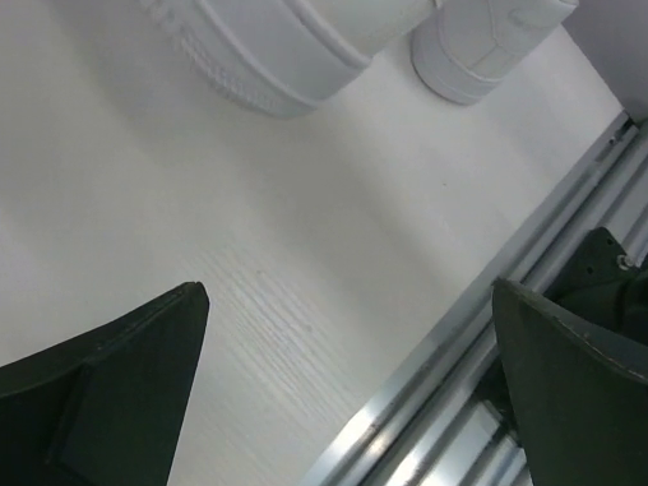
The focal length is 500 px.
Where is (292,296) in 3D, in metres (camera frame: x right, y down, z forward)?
(-0.019, 0.032, 0.305)

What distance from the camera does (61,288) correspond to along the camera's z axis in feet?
0.84

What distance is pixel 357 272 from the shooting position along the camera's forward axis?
1.070ft

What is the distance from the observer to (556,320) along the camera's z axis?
107mm

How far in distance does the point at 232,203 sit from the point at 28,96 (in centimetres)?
12.4

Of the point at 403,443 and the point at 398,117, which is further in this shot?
the point at 398,117

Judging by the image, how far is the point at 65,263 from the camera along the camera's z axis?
0.26m

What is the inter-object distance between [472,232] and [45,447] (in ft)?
1.11

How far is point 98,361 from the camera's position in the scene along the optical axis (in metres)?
0.09

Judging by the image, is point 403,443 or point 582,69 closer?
point 403,443

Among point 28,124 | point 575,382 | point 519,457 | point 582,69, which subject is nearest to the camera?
point 575,382

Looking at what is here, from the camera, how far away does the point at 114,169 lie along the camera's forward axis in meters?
0.28

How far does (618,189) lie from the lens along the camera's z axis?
45.6 cm

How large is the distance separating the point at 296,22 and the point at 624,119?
0.50 m

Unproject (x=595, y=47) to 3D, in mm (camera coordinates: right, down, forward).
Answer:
(299, -215, 528)

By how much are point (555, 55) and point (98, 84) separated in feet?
1.35

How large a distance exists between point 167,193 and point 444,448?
234mm

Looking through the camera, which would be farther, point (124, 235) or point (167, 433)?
point (124, 235)

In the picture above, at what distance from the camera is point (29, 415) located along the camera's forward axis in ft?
0.23

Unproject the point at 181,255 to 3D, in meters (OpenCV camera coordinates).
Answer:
(-0.080, 0.007, 0.285)

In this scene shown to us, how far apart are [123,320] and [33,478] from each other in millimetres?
44

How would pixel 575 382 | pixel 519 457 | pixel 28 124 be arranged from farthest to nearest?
pixel 519 457 → pixel 28 124 → pixel 575 382

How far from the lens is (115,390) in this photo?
9.6cm
